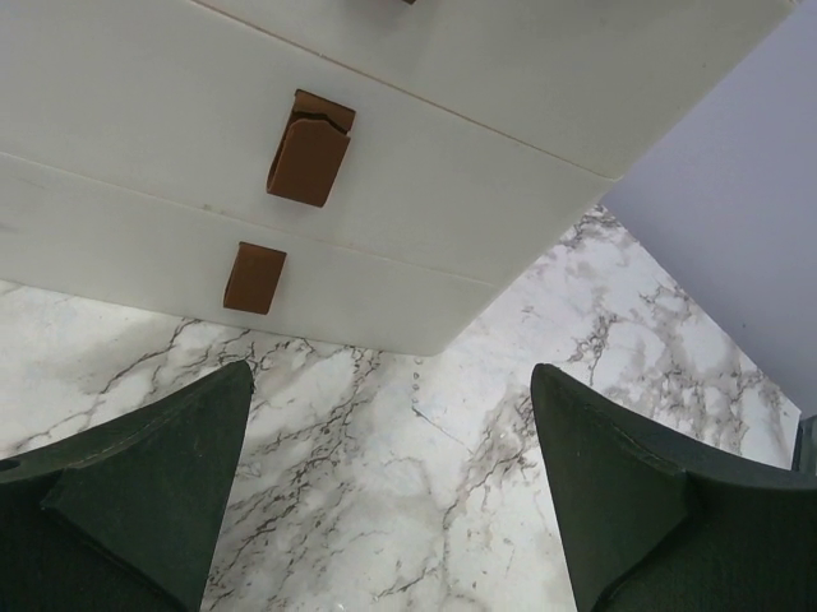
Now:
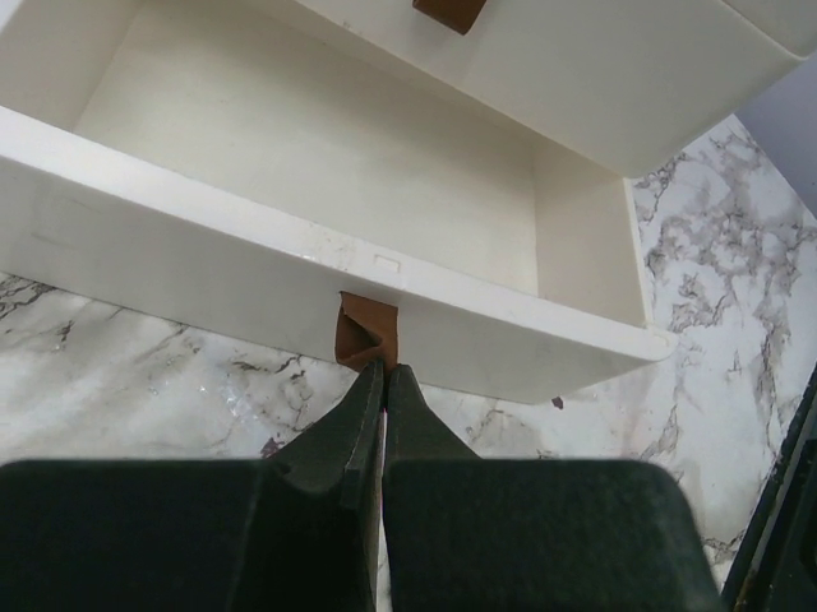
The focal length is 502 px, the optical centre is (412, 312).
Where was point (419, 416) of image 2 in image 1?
on the gripper
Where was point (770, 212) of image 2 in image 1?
[707, 363]
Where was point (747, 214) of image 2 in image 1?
[685, 370]
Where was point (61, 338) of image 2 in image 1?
out of view
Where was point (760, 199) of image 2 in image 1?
[695, 351]
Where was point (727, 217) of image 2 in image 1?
[665, 377]
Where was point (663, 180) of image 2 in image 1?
[596, 348]
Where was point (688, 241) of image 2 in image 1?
hidden
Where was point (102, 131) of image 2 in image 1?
out of view
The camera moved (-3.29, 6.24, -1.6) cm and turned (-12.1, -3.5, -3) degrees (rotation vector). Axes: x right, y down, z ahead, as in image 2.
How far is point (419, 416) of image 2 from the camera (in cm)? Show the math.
Match in image 1: it moves with the camera, so can't triangulate
Depth ≈ 10.2 cm
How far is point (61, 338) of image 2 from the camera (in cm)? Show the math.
Match in image 1: out of view, so can't triangulate
Depth ≈ 17.7 cm
